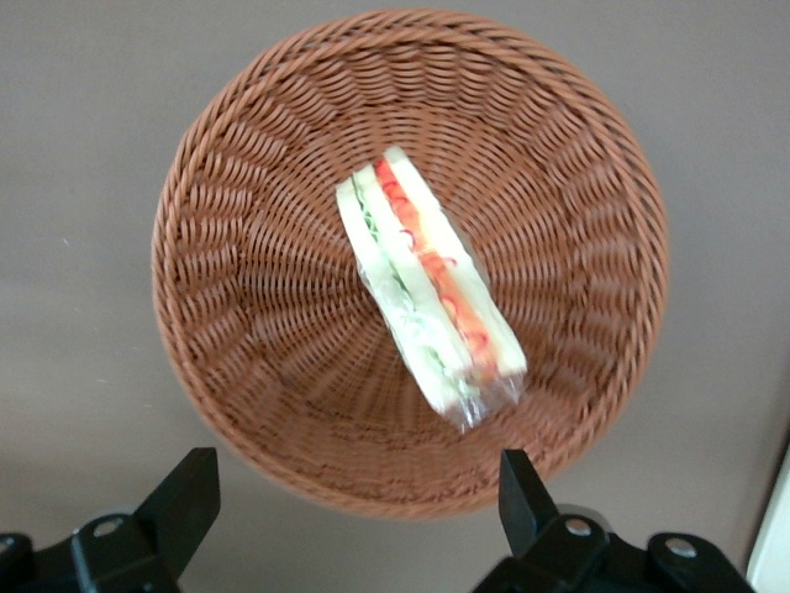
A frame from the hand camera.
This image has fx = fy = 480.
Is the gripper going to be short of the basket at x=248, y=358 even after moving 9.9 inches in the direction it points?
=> No.
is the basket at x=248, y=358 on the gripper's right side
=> No.
